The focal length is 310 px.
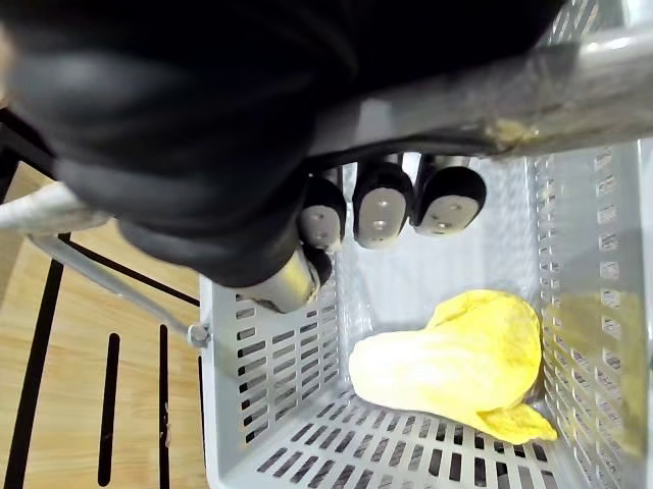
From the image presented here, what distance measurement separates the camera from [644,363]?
0.100m

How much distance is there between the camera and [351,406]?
0.293 metres

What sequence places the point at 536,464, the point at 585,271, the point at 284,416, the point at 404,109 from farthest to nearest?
the point at 284,416 → the point at 536,464 → the point at 585,271 → the point at 404,109

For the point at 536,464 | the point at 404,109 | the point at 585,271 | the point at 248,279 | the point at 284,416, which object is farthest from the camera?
the point at 284,416

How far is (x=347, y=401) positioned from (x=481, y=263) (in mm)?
183

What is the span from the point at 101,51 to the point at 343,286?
1.077ft

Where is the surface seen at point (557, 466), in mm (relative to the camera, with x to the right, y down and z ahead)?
(159, 140, 202)

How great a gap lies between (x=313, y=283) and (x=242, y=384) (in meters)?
0.166

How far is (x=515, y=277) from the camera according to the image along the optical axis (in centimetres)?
26.4

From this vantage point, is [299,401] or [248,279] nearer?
[248,279]

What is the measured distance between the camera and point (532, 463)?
0.678 ft

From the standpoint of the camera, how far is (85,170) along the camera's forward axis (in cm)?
5.4

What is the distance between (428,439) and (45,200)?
0.894 ft

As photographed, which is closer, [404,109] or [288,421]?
[404,109]

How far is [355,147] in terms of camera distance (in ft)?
0.223

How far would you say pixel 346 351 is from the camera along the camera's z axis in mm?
353

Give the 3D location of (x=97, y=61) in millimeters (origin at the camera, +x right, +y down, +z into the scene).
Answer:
(-28, -25, 39)

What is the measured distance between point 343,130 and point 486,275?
0.262 m

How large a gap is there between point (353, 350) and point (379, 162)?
10.94 inches

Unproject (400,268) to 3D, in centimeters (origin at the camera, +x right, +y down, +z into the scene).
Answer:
(8.7, 1.3, 32.5)

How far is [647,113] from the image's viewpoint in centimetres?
4.9

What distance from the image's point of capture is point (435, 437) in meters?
0.240
